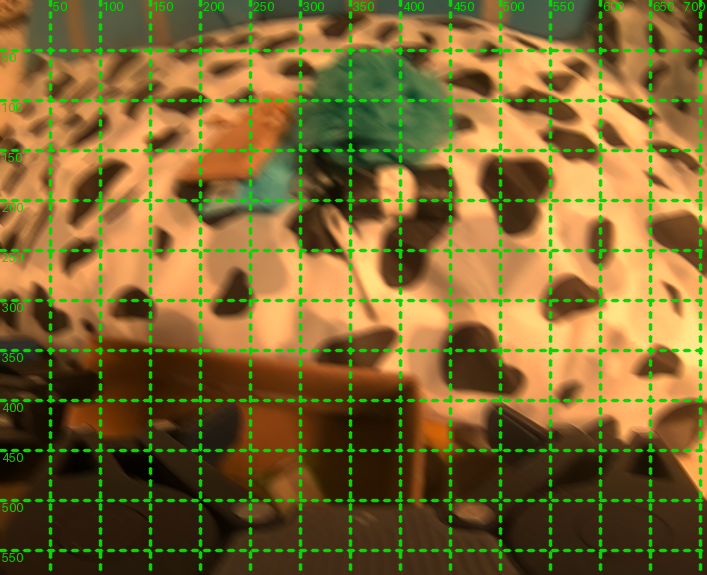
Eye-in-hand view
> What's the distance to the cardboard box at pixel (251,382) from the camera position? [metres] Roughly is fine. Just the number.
0.26
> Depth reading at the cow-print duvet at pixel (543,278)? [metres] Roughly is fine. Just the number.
0.25
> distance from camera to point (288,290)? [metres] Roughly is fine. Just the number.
0.28
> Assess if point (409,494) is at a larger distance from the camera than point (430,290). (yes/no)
no
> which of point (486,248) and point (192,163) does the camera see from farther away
point (192,163)
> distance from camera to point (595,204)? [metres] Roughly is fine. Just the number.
0.28
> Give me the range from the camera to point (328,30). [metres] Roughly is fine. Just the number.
0.51
